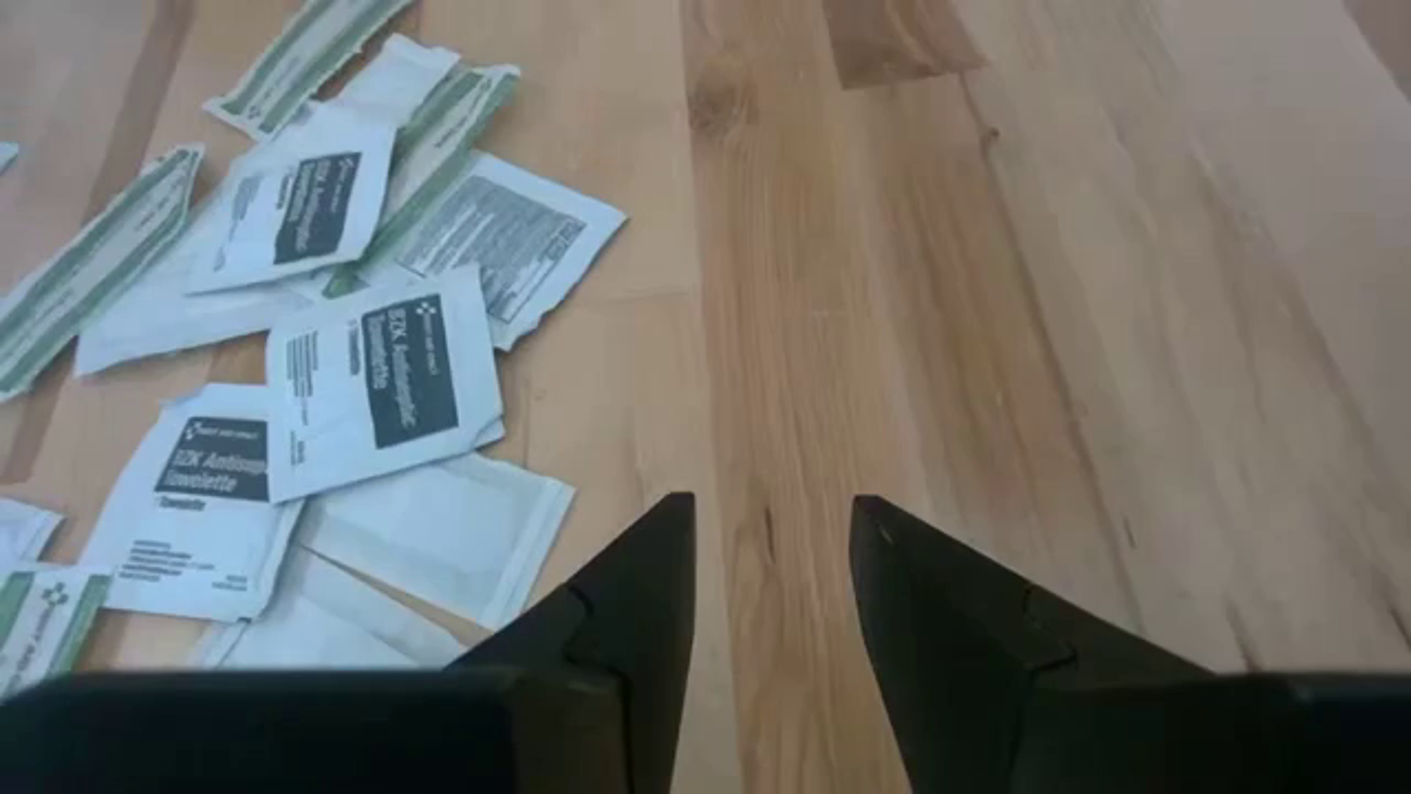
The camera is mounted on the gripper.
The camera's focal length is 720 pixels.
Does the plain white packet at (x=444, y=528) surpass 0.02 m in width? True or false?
True.
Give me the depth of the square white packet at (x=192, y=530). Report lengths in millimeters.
About 165 mm.
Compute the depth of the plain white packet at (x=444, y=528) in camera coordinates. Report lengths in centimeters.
About 15.7 cm.
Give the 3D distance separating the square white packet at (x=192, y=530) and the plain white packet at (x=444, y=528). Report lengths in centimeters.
About 6.3 cm.
